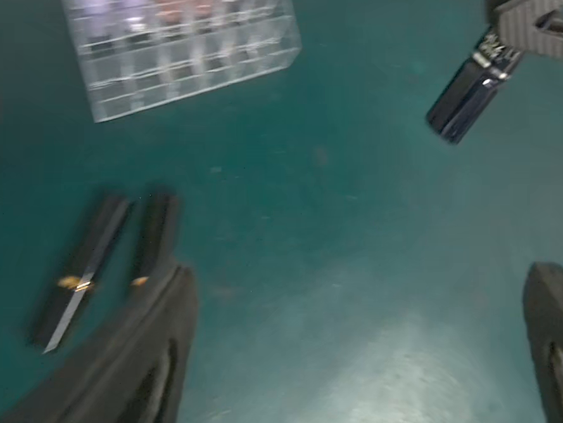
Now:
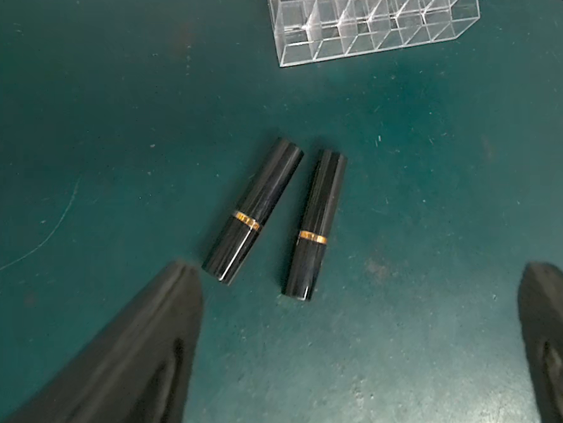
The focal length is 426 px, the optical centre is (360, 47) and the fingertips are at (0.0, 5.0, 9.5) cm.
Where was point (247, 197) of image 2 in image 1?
[75, 259]
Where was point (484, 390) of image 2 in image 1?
[332, 370]
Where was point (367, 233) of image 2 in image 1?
[209, 262]
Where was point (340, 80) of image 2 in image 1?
[167, 124]
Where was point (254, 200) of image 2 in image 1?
[85, 260]
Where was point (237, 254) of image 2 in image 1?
[66, 319]
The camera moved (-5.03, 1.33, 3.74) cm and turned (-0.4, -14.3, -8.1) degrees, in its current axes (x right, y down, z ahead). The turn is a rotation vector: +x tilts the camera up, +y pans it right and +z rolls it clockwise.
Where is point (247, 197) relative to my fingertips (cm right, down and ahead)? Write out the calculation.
Same point in image 1: (75, 259)
Lens distortion: small
With the camera's turn undone = (75, 259) rotated by (0.4, 14.3, 8.1) degrees = (187, 199)
Disparity in x = 187 - 247 = -60 px
Pixels from centre = 187 - 360 = -173 px
Depth = (focal length * move right - pixels from centre * move ahead) / disparity = (426 * (-5.03) - (-173) * 3.74) / (-60) = (-2142.78 - (-647.02)) / (-60) = -1495.76 / (-60) = 24.9 cm
Right of the camera ≈ -6.6 cm
Down from the camera ≈ 8.2 cm
From the fingertips = (right, down, depth) - fingertips = (-6.6, 8.2, 24.9) - (0.0, 5.0, 9.5) = (-6.6, 3.2, 15.4) cm
Would the fingertips close on that exact spot? no
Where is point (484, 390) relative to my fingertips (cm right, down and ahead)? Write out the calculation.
Same point in image 1: (332, 370)
Lens distortion: small
With the camera's turn undone = (332, 370) rotated by (0.4, 14.3, 8.1) degrees = (393, 366)
Disparity in x = 393 - 484 = -91 px
Pixels from centre = 393 - 360 = 33 px
Depth = (focal length * move right - pixels from centre * move ahead) / disparity = (426 * (-5.03) - 33 * 3.74) / (-91) = (-2142.78 - 123.42) / (-91) = -2266.2 / (-91) = 24.9 cm
Right of the camera ≈ 7.2 cm
Down from the camera ≈ 18.9 cm
From the fingertips = (right, down, depth) - fingertips = (7.2, 18.9, 24.9) - (0.0, 5.0, 9.5) = (7.2, 13.9, 15.4) cm
Would the fingertips close on that exact spot? no
